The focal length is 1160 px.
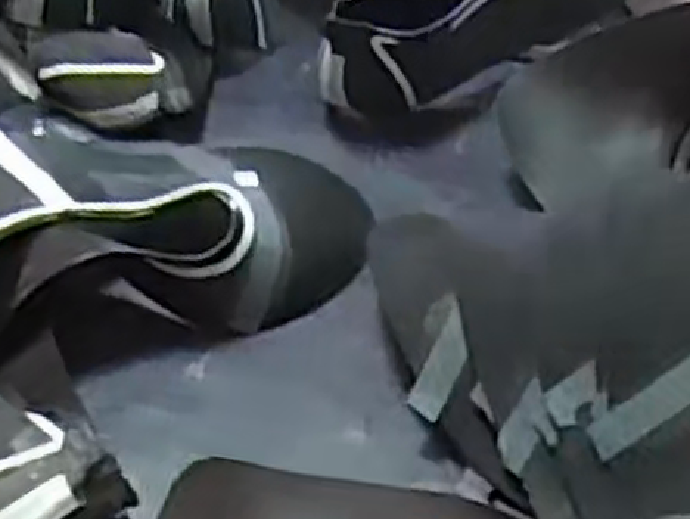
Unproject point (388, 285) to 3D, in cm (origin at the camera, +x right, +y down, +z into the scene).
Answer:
(1.9, 1.1, 49.4)

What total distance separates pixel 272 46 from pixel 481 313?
285mm

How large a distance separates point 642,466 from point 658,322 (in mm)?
56

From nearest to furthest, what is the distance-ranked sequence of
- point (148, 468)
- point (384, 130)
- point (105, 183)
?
point (148, 468), point (105, 183), point (384, 130)

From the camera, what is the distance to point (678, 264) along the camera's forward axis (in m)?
0.44

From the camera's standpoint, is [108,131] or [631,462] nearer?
[631,462]

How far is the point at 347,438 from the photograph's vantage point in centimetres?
50.1

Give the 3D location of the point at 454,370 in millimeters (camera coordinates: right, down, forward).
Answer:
(45, 46, 473)

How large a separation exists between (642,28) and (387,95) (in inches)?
6.04

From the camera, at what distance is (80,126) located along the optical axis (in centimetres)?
66.7

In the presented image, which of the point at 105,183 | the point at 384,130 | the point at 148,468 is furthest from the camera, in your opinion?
the point at 384,130

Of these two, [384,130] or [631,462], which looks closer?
[631,462]

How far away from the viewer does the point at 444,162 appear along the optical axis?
620 millimetres

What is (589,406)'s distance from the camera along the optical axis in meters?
0.44

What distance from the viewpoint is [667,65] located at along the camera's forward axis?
0.56m

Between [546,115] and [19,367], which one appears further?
[546,115]

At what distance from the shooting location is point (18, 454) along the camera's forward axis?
1.464 ft

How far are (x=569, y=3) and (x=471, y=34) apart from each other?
0.06 meters

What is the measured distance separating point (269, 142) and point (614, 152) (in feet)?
0.60

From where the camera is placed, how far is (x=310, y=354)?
1.743ft

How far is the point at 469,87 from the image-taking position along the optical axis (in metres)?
0.65

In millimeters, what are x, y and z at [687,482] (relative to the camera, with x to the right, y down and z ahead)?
(129, 84, 426)

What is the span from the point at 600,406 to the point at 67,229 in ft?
0.83
